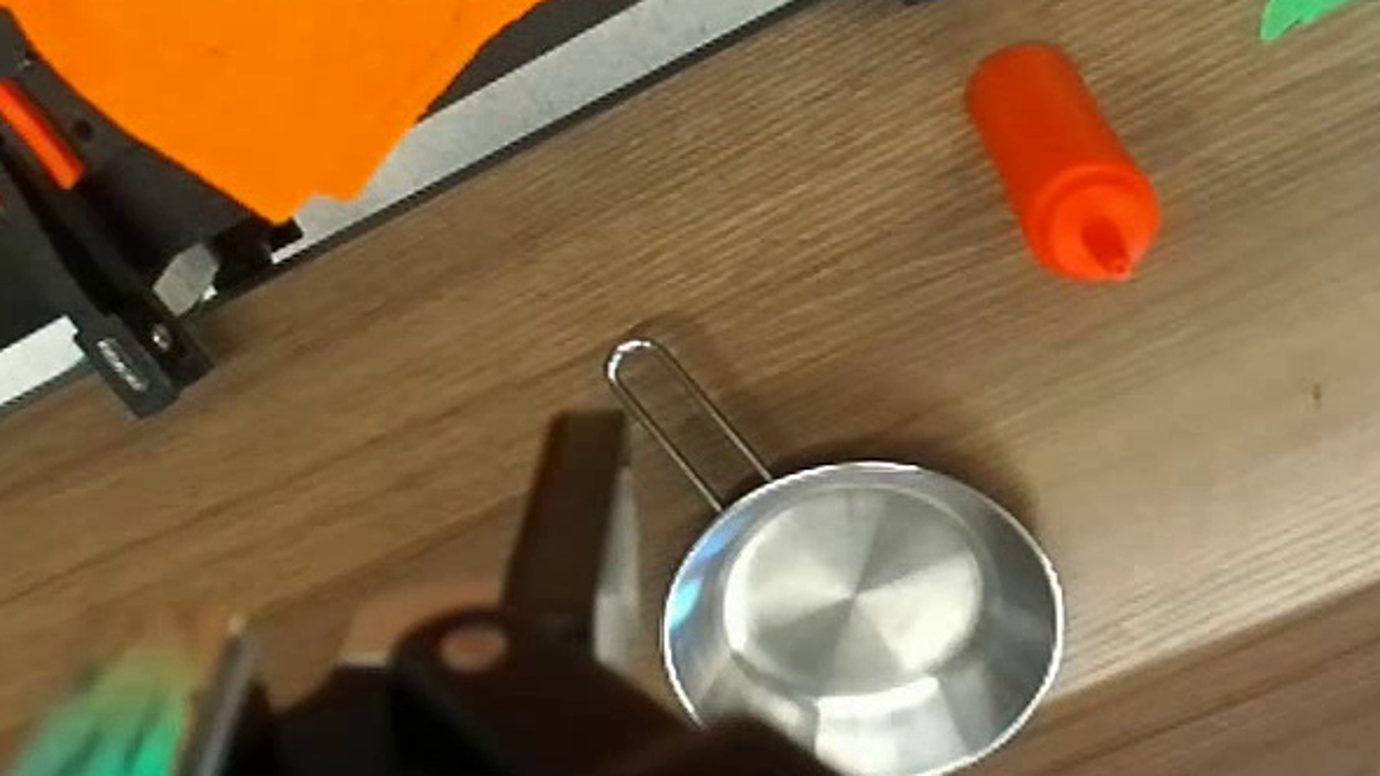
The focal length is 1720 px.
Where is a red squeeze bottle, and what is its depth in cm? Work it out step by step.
Position in the image: (1072, 181)
Edges: (1009, 197), (1112, 132)
Span in the image = √((1112 − 1009)² + (197 − 132)²) = 122 px
Real span ≈ 3.3 cm
Distance from the camera = focal length × real span ÷ span in the image = 1720 × 3.3 ÷ 122 = 46.5 cm
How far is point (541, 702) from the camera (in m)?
0.109
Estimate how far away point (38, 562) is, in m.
0.592
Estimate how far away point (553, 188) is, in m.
0.534
